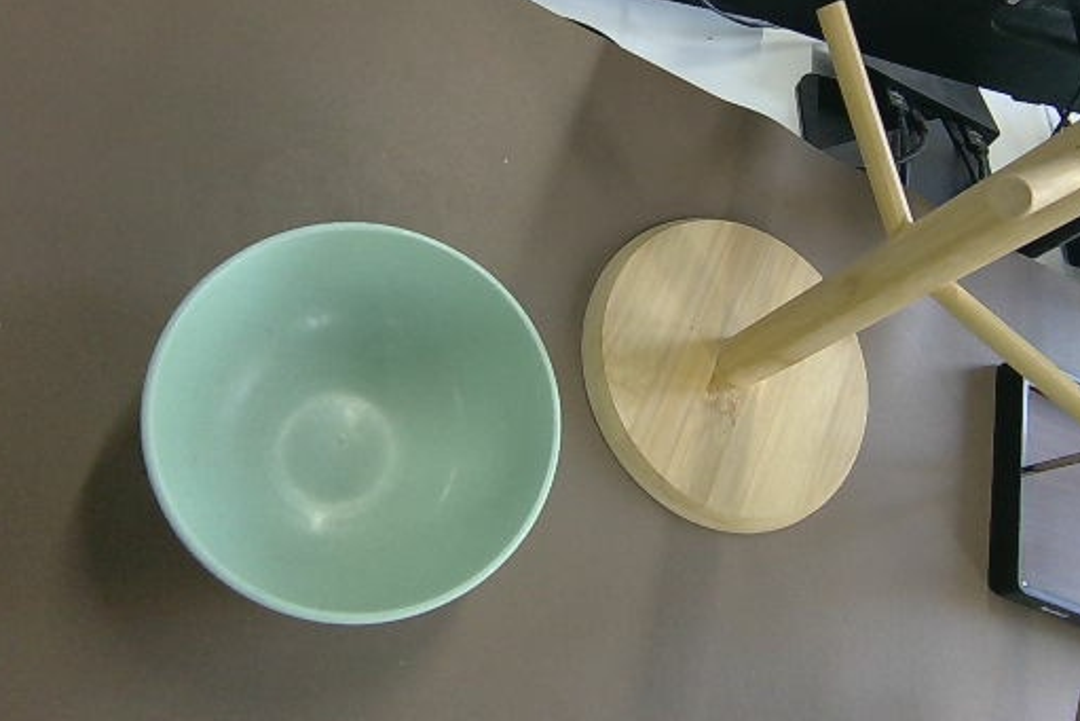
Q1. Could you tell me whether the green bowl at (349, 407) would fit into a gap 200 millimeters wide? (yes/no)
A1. Yes.

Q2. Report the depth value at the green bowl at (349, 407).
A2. Looks like 36.3 centimeters.

